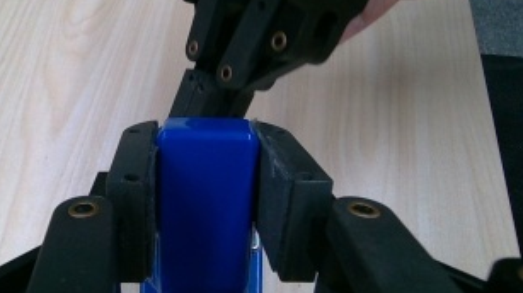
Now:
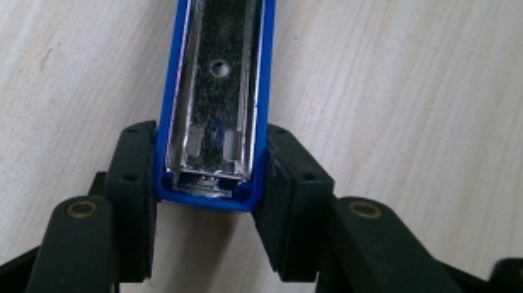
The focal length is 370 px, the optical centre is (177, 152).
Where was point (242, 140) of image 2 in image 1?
moved
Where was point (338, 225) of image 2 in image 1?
on the gripper
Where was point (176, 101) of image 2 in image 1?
moved
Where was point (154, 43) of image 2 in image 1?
out of view
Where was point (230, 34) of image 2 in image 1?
moved
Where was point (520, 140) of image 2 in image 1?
out of view
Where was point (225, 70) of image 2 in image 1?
moved
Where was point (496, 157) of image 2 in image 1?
out of view
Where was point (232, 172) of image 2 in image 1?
moved
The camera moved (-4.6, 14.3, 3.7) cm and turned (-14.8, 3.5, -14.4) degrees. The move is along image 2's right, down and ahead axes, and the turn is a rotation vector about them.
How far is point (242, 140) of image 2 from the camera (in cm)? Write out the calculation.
In image 1: it moved, so can't triangulate
Depth by eye ~ 8.6 cm
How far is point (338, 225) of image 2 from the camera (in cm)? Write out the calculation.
In image 1: it moves with the camera, so can't triangulate
Depth by eye ~ 6.9 cm
